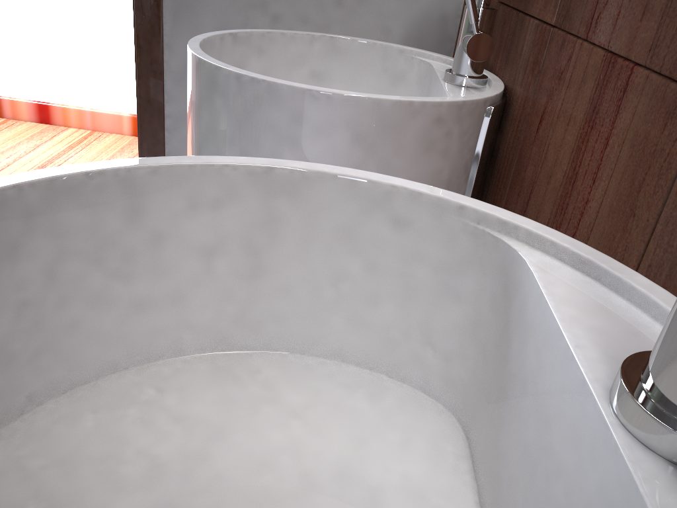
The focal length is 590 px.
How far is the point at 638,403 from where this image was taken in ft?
0.70

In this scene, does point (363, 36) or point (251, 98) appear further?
point (363, 36)

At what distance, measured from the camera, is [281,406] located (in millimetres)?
411

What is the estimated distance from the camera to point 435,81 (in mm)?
833

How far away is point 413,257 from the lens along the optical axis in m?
0.40

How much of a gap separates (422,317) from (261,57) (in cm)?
64

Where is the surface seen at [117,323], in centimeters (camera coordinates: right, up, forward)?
(-15, -5, 40)

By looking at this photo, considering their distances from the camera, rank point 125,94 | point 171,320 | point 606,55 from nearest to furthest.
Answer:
point 171,320
point 606,55
point 125,94

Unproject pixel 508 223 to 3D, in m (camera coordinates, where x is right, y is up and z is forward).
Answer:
(0.10, 0.02, 0.36)

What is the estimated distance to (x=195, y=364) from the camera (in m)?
0.44

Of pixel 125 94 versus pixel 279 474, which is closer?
pixel 279 474

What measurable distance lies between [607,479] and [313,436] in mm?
212

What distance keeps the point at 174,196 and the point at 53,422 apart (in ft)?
0.53

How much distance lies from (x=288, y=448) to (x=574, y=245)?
22 cm

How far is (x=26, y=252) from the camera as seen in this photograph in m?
0.33

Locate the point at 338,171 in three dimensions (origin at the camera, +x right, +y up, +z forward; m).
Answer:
(0.00, 0.06, 0.40)

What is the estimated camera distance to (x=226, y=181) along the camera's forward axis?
0.39 meters

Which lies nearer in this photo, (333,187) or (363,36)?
(333,187)

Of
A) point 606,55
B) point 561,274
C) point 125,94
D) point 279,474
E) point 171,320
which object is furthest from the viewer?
point 125,94

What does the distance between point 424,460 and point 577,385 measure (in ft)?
0.52

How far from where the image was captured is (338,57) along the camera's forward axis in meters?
0.96

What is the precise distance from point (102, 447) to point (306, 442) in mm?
126

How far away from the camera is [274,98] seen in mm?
615
